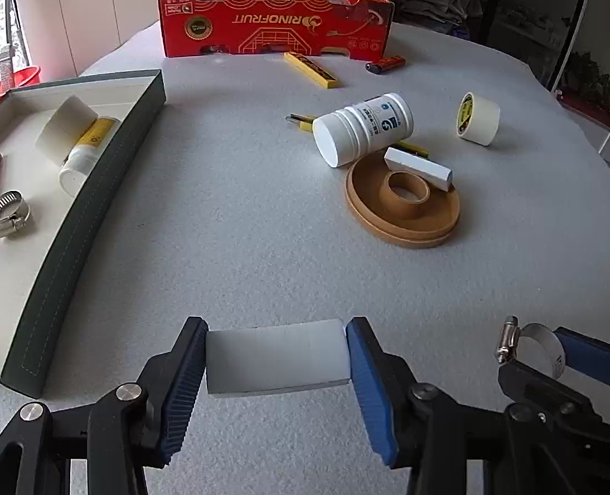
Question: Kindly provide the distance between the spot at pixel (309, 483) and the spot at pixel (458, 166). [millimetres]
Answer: 267 millimetres

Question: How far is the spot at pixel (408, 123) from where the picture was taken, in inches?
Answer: 9.3 inches

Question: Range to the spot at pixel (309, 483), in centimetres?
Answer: 12.6 centimetres

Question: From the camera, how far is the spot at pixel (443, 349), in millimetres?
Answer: 173 millimetres

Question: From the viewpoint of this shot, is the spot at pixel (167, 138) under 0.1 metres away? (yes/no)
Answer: no

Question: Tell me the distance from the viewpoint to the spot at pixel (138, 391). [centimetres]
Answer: 7.3 centimetres

